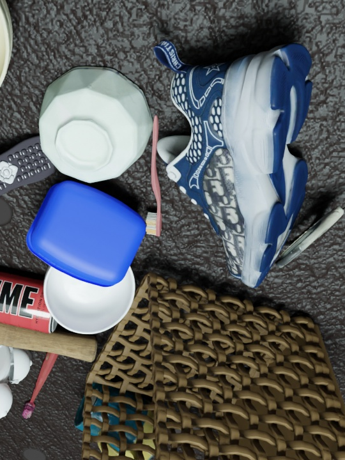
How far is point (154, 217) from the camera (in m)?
0.578
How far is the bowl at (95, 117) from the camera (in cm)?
57.5
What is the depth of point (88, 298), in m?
0.656
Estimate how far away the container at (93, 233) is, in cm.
62.0
